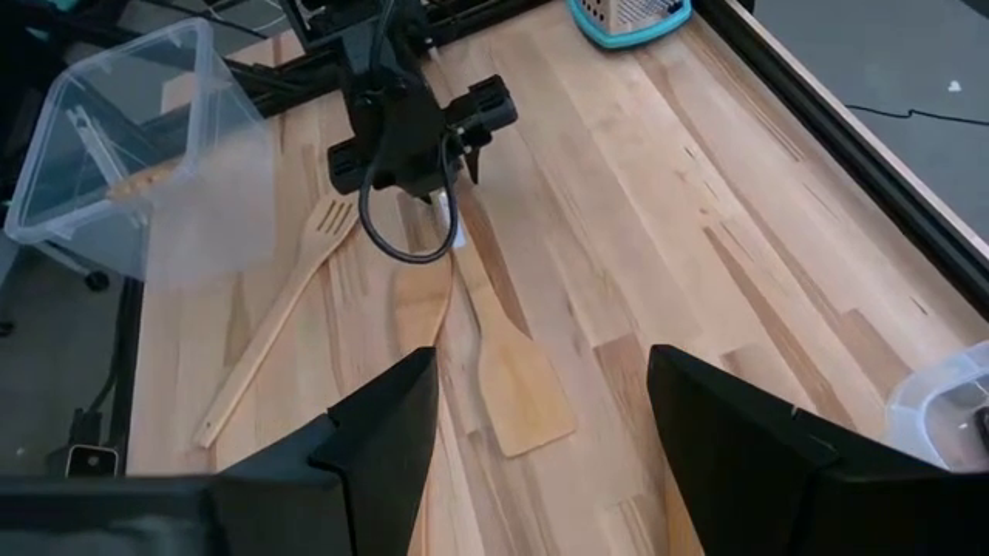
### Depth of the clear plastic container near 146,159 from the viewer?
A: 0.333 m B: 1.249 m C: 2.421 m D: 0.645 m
D: 0.645 m

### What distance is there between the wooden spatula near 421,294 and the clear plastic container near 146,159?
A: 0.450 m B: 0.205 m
A: 0.450 m

